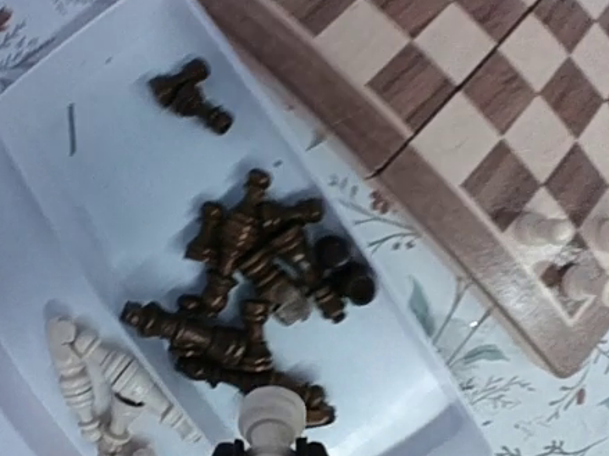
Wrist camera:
At what distance from the camera does the surface at (128,370) appear? Give it in centimeters.
19.9 cm
What's the camera depth reading for the surface at (432,276)? Give it in centimeters.
22.3 cm
how far between the surface at (128,370) and the surface at (432,276)
Give it in centimeters.
15.0 cm
Estimate how far from the lens the surface at (383,35) is. Give it in centimeters.
19.2 cm
